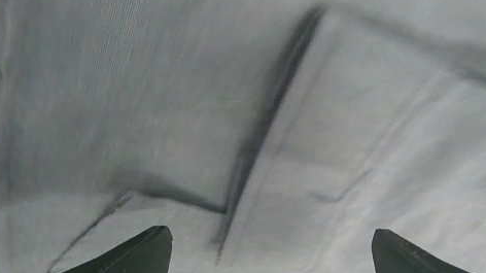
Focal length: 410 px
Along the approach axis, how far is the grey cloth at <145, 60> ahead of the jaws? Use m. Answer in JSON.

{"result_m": 0.039}

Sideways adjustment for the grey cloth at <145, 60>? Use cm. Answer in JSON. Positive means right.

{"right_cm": -4.3}

